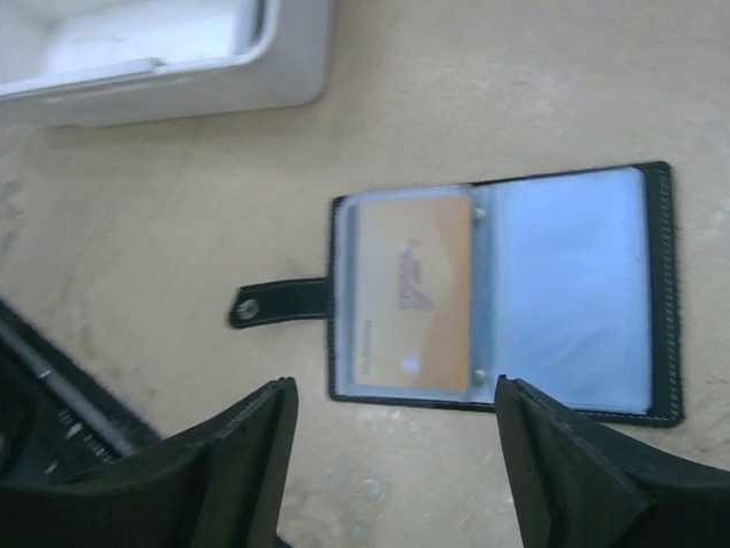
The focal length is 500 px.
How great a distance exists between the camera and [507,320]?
210mm

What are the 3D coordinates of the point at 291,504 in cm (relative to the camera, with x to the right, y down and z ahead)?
(-3.8, 12.1, 26.1)

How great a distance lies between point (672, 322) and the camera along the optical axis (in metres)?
0.181

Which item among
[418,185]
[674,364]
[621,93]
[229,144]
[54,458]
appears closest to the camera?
[674,364]

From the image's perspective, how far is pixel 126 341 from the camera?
1.078ft

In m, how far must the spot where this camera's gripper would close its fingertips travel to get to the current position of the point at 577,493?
0.072

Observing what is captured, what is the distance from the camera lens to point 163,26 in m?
0.334

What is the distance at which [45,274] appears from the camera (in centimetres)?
37.4

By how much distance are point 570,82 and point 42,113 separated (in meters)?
0.321

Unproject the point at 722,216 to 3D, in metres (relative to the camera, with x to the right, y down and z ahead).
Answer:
(0.139, -0.023, 0.181)

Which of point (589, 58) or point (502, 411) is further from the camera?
point (589, 58)

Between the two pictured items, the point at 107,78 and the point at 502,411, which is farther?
the point at 107,78

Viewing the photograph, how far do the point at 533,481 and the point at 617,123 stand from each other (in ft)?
0.528

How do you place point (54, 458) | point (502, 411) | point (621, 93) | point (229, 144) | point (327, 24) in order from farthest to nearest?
point (54, 458)
point (229, 144)
point (327, 24)
point (621, 93)
point (502, 411)

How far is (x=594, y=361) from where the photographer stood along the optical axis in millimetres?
191

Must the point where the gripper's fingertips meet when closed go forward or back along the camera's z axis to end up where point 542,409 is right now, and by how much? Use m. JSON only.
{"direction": "back", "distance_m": 0.043}

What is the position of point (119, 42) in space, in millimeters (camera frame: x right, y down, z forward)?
(-167, -158, 352)

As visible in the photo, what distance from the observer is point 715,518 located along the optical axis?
0.147 feet

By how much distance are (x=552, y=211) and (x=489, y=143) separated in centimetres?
4.7

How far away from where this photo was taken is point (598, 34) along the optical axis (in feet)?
0.687

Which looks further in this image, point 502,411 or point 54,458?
point 54,458

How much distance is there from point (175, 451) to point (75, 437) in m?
0.306

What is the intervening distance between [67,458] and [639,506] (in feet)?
1.230

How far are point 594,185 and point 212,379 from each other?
0.228 metres

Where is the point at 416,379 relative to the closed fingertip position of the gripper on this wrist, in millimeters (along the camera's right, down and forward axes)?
(13, 19, 71)

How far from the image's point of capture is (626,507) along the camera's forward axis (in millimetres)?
63

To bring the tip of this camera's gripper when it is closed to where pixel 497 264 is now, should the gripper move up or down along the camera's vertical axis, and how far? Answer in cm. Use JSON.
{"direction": "up", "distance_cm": 3.2}
